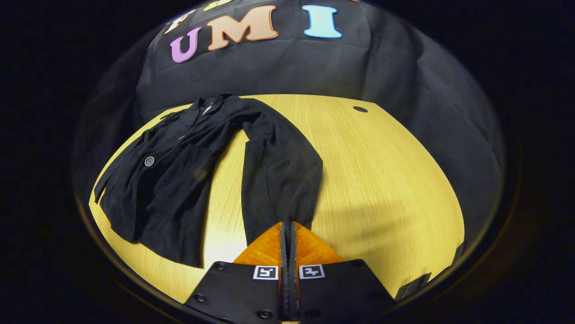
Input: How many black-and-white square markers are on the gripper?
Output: Two
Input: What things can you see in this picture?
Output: A black garment on a wooden table, colorful letters on a dark backdrop, and a gripper with orange fingers.
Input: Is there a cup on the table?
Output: No, there isn't.
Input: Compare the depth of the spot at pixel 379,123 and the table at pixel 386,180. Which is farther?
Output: spot at pixel 379,123
